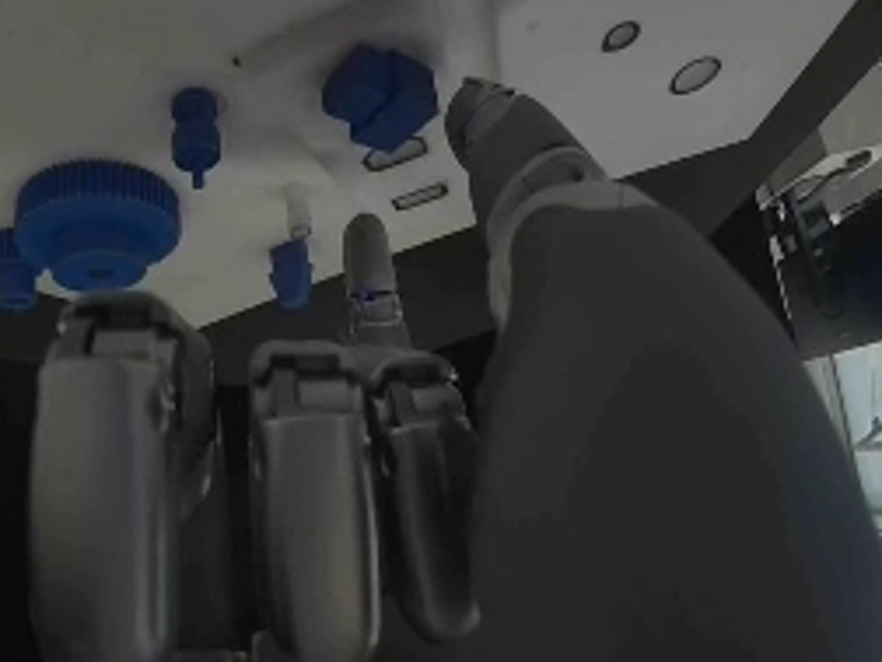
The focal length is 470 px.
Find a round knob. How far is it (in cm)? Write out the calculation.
Location: (383, 92)
Endpoints: (344, 57), (418, 132)
Size in the image = √((418 − 344)² + (132 − 57)²) = 105 px
Actual size ≈ 2.7 cm
Depth = focal length × actual size ÷ size in the image = 470 × 2.7 ÷ 105 = 12.1 cm
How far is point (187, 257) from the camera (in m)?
0.194
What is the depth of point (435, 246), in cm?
30.0
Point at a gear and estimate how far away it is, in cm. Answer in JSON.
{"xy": [96, 218], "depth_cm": 11.9}
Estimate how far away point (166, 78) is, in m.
0.104
